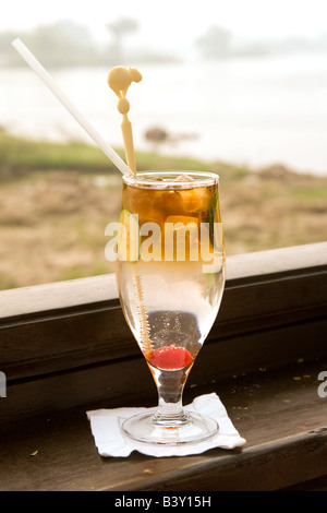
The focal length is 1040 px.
Query: Along its longest axis, how long is the glass foot seen at 169,429?
Result: approx. 7.1 cm
Query: The length of the red cherry seen at 170,358 is what?
Result: approx. 3.0 cm
Query: What's the distance from my viewpoint to the decorative swizzle stick seen at 123,105?
Result: approx. 71.9 cm
